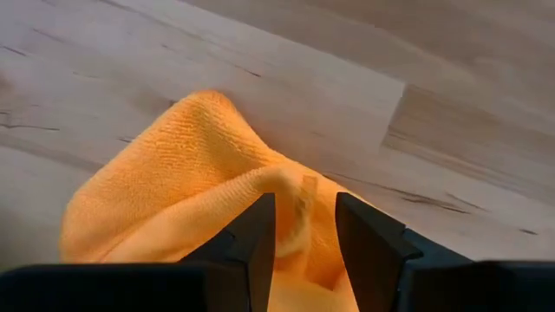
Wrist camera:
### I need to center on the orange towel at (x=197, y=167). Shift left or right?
left

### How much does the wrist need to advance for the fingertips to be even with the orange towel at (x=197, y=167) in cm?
2.9cm

